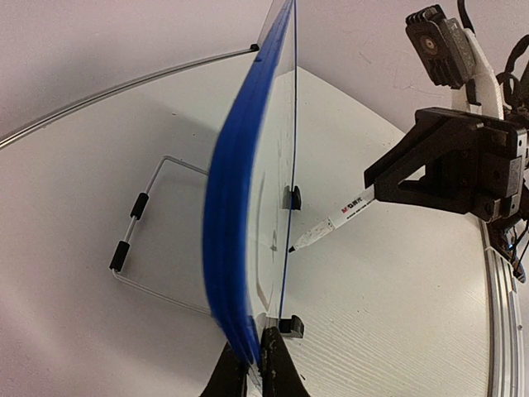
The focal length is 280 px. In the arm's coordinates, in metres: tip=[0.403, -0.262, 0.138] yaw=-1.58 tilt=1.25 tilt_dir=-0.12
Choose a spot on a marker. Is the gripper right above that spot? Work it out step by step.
Marker: pixel (364, 198)
Where the gripper would land: (205, 379)
Error right in the picture ≈ 0.071 m
Error up in the picture ≈ 0.090 m
Picture right, in the arm's axes = (cos(yaw), sin(yaw)) = (cos(-1.58), sin(-1.58)) = (-0.009, -1.000)
Picture up, in the arm's axes = (-sin(yaw), cos(yaw)) = (1.000, -0.009)
Move = error right × picture right + error up × picture up = 0.071 × (-0.009, -1.000) + 0.090 × (1.000, -0.009) = (0.089, -0.072) m
Goal = tip + move = (0.403, -0.262) + (0.089, -0.072) = (0.492, -0.334) m
Distance to move = √(0.089² + (-0.072)²) = 0.114 m
Lined up (within 0.02 m)? 0.114 ≥ 0.02, so no
